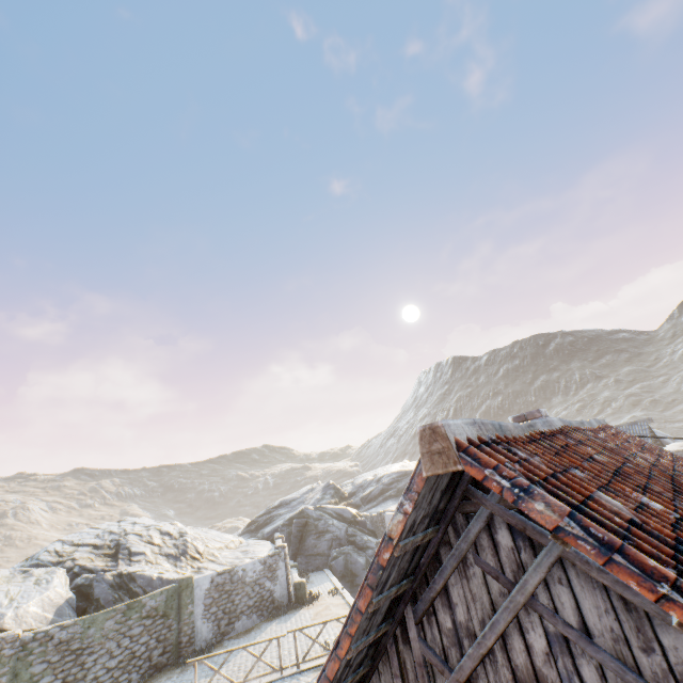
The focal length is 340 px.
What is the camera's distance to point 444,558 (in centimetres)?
280

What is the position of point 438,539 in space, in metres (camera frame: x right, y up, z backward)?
(0.80, -1.64, -2.83)

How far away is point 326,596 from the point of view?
20.5m

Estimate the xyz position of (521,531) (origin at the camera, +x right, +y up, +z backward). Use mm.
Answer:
(1297, -1374, -2463)

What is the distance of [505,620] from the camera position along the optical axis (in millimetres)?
2410

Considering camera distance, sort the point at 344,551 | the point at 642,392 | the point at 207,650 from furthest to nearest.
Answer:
the point at 642,392 > the point at 344,551 > the point at 207,650

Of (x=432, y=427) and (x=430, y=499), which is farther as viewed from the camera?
(x=430, y=499)

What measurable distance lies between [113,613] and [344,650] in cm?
1786

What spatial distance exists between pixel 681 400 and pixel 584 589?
91468mm

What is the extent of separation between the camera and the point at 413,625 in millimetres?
2861

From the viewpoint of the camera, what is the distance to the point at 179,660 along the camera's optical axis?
15.3 metres

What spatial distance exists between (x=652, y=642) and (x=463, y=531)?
1136 millimetres

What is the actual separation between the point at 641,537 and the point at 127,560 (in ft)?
90.2

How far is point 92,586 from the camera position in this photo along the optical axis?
1716cm

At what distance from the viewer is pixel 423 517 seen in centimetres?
255

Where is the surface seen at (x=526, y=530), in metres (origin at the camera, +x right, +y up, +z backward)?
(1.31, -1.34, -2.41)

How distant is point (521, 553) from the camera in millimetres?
2443

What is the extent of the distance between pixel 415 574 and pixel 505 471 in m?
1.54

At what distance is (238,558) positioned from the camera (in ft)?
82.2

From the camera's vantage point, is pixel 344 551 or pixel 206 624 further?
pixel 344 551

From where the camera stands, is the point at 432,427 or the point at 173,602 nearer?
the point at 432,427

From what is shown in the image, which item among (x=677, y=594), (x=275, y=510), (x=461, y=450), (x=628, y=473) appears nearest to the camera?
(x=677, y=594)

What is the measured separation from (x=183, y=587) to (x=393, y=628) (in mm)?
18214
